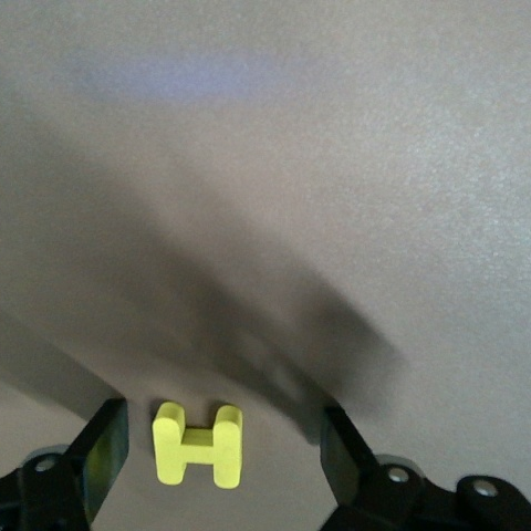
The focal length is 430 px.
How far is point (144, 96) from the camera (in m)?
0.11
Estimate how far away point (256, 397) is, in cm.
14.3
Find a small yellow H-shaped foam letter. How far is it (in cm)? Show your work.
Position in the image: (180, 445)
Opposite edges: (154, 442), (241, 447)
Apparent size = sqrt((241 - 154)^2 + (447 - 442)^2) = 87 px
Actual size: about 2.9 cm
Distance = focal length * actual size / apparent size = 430 * 2.9 / 87 = 14.3 cm
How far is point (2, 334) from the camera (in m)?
0.14
